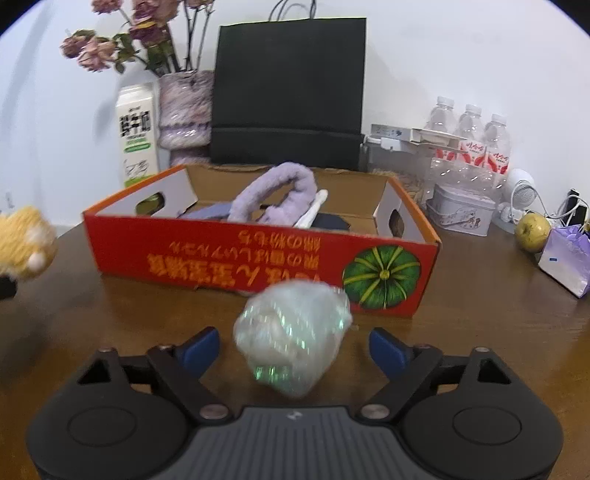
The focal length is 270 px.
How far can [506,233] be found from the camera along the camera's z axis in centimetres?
41.7

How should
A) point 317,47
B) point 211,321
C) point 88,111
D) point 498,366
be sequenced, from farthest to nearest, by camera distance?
point 88,111, point 317,47, point 211,321, point 498,366

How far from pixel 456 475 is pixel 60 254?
44.5 cm

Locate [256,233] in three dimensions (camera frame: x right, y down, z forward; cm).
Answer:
(-2.8, -2.3, 19.0)

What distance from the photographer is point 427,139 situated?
32.6cm

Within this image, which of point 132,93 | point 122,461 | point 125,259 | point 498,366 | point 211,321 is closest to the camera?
point 122,461

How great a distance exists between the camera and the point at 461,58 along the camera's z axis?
342 mm

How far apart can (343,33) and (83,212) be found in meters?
0.41

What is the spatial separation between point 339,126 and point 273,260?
282 mm

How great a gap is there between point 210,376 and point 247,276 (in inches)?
3.31

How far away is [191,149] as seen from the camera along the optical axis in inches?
17.32

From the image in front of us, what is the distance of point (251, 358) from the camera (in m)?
0.13

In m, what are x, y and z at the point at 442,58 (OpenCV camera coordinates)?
(0.281, -0.398, 0.355)

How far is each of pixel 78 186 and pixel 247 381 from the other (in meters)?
0.90

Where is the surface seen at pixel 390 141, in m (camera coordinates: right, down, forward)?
(0.141, -0.186, 0.363)

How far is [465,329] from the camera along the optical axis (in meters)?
0.20

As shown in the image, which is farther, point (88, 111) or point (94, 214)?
point (88, 111)

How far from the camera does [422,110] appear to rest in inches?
16.66

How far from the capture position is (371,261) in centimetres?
18.9

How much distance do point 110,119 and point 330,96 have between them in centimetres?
59.3

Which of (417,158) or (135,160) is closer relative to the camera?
(417,158)

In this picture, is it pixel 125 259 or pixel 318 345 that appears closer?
pixel 318 345

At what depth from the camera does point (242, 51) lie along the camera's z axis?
33.9 cm
